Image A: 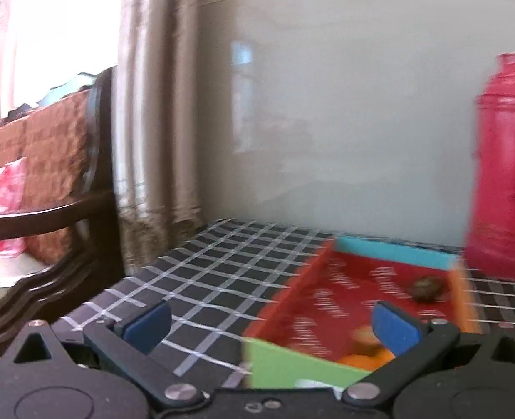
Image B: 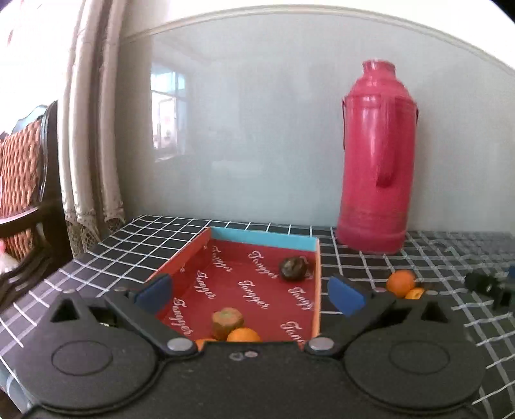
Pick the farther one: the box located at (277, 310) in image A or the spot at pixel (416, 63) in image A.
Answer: That's the spot at pixel (416, 63) in image A.
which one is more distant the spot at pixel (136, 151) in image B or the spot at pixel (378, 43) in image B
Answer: The farther one is the spot at pixel (136, 151) in image B.
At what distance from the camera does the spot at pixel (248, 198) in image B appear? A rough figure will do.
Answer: 23 inches from the camera.
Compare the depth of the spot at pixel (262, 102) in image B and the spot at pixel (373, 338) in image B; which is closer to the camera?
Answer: The spot at pixel (373, 338) in image B, it seems.
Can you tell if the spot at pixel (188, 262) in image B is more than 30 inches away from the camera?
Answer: No
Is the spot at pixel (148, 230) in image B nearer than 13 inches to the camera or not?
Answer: No
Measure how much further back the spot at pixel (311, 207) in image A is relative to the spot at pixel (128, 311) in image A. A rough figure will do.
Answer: 13 inches behind.
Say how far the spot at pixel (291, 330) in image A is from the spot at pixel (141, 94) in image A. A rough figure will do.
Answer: Somewhere around 21 inches.
